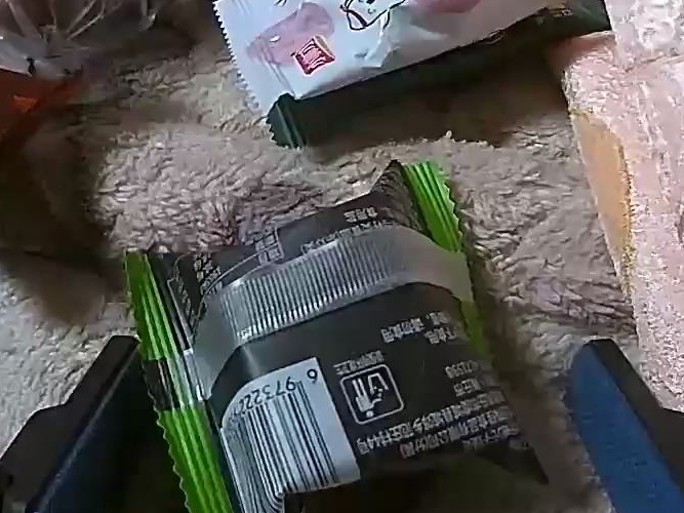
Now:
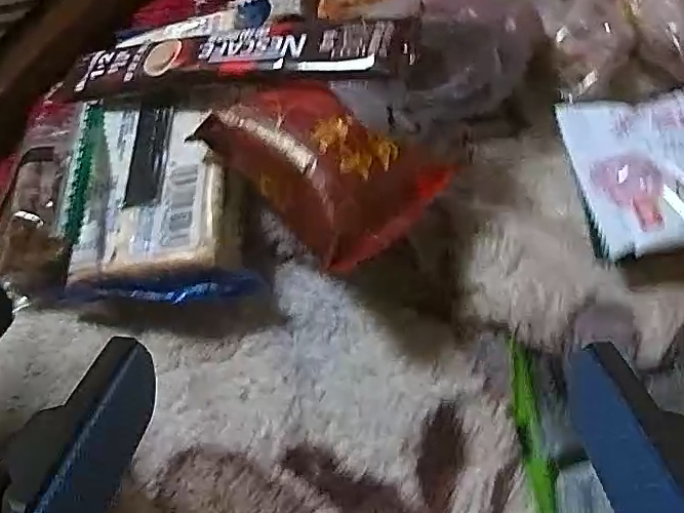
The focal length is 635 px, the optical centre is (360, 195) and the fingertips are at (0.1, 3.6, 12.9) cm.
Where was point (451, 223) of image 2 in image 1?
[83, 152]
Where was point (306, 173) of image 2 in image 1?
out of view
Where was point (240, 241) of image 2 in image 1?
out of view
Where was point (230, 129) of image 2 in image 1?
out of view
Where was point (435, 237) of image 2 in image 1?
[66, 173]
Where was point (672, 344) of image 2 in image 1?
[370, 196]
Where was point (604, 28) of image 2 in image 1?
out of view
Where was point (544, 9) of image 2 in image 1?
out of view
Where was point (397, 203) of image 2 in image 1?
out of view
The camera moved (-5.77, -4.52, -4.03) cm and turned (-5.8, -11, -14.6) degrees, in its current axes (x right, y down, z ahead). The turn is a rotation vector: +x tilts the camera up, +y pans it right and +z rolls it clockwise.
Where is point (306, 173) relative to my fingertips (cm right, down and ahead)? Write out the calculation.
Same point in image 1: out of view, so can't triangulate
Depth by eye: about 16.3 cm
Right of the camera = (x - centre x) * depth / focal length = (306 - 360) * 16.3 / 635 = -1.4 cm
Down from the camera = (y - centre y) * depth / focal length = (173 - 195) * 16.3 / 635 = -0.6 cm
Offset = (right, down, depth) - fingertips = (-1.4, -0.6, 16.3) - (0.1, 3.6, 12.9) = (-1.5, -4.2, 3.4) cm
Between the fingers? no
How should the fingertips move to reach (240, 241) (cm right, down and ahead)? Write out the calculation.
Same point in image 1: out of view, so can't triangulate
Depth by eye: about 19.0 cm
Right of the camera = (x - centre x) * depth / focal length = (240 - 360) * 19.0 / 635 = -3.6 cm
Down from the camera = (y - centre y) * depth / focal length = (241 - 195) * 19.0 / 635 = 1.4 cm
Offset = (right, down, depth) - fingertips = (-3.6, 1.4, 19.0) - (0.1, 3.6, 12.9) = (-3.7, -2.2, 6.1) cm
Between the fingers? no
